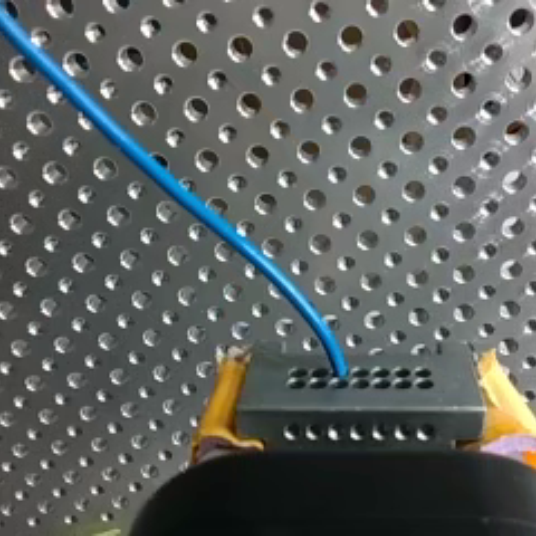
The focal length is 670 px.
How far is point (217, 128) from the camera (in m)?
0.258
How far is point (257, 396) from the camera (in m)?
0.114
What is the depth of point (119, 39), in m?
0.241
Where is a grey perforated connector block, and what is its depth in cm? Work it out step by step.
Pixel: (405, 405)
Edges: (242, 397), (481, 397)
Apparent span = 481 - 242 = 239 px
Real span: about 4.0 cm
Depth = focal length * real span / apparent span = 670 * 4.0 / 239 = 11.2 cm
